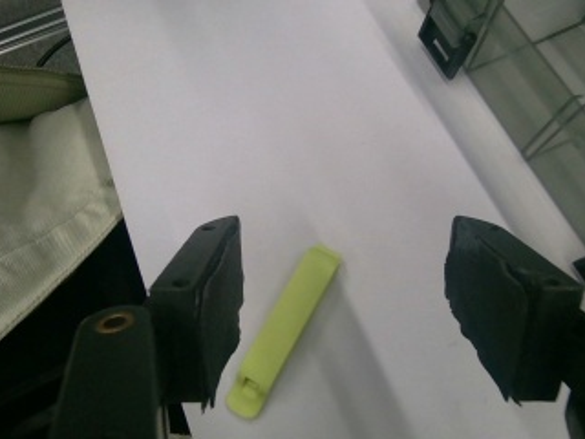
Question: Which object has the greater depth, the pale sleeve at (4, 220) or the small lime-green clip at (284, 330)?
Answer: The pale sleeve.

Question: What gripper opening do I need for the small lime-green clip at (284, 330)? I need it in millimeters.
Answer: 13 mm.

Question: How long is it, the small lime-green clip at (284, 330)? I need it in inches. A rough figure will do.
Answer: 3 in.

